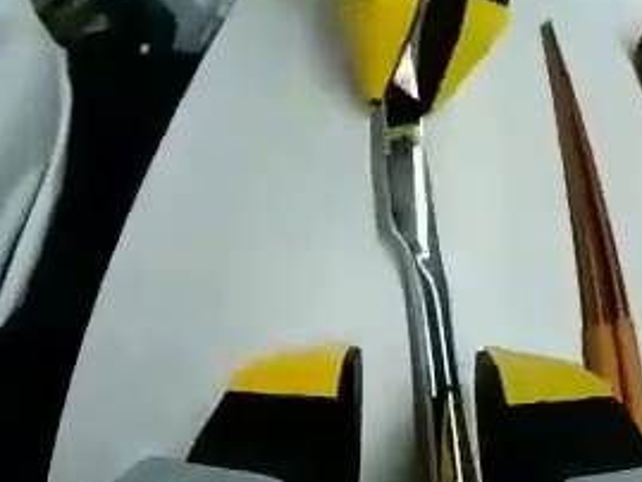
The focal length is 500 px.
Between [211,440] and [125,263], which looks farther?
[125,263]

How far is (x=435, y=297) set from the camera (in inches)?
5.70

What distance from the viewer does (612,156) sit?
0.642 feet

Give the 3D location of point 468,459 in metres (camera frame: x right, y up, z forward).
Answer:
(0.035, -0.059, 0.120)

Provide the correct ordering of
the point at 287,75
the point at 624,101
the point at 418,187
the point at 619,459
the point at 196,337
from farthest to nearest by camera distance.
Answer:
the point at 624,101 > the point at 287,75 > the point at 418,187 > the point at 196,337 > the point at 619,459

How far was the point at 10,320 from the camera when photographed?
21.9cm

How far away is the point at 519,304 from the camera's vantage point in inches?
5.99

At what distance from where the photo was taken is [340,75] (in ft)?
0.622

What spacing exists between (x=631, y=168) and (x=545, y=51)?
7.7 centimetres

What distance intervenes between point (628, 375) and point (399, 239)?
0.284 feet

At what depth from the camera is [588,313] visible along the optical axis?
150 mm

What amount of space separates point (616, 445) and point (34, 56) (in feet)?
0.889

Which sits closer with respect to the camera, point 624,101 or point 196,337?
point 196,337

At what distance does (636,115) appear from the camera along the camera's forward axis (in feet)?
0.705

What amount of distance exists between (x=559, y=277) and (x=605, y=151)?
7.8 cm

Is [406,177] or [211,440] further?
[406,177]

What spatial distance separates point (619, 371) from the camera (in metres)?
0.138

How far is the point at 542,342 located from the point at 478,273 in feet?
0.101

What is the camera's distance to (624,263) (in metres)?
0.168

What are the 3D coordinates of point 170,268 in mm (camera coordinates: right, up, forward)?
(-42, -9, 139)

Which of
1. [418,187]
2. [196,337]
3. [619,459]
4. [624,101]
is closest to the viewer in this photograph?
[619,459]

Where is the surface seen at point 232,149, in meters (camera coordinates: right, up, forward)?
(-0.029, 0.029, 0.163)

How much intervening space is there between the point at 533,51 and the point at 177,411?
0.224 m
